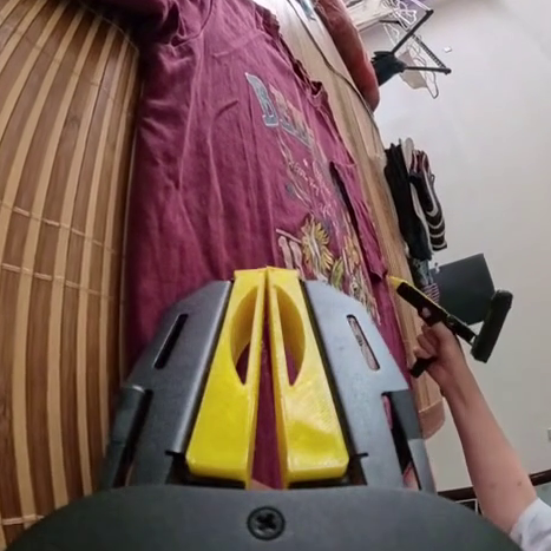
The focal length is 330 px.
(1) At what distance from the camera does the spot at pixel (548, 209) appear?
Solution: Roughly 310.9 centimeters from the viewpoint.
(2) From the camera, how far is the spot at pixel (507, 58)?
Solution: About 338.3 centimeters from the camera.
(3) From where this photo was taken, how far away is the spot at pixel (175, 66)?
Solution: 25.7 centimeters from the camera.
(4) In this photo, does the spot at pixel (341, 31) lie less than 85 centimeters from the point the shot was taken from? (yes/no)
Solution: No.
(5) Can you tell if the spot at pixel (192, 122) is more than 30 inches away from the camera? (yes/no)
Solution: No.
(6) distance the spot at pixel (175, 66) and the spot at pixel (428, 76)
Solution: Straight line: 461.9 centimeters.
